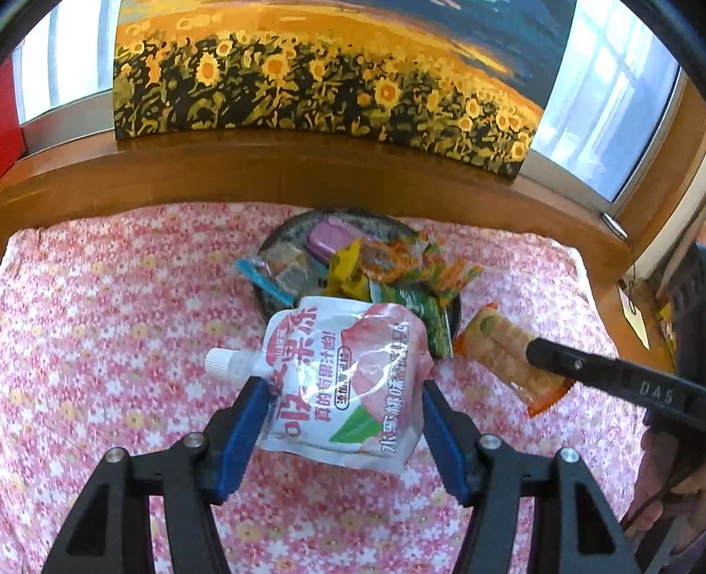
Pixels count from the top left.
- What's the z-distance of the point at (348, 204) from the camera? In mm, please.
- The point at (348, 204) sits 282 mm from the camera.
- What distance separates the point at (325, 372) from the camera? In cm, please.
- From the lens, the point at (325, 372) is about 10.4 cm away.
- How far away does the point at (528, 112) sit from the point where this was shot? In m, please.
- The distance between the lens and the point at (528, 112) is 0.269 m.
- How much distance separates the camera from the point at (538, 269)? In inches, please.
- The point at (538, 269) is at a depth of 13.9 in.
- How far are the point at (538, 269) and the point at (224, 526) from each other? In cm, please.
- The distance from the point at (538, 269) to the point at (224, 526) is 44.8 cm.
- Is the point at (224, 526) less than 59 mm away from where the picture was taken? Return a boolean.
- false
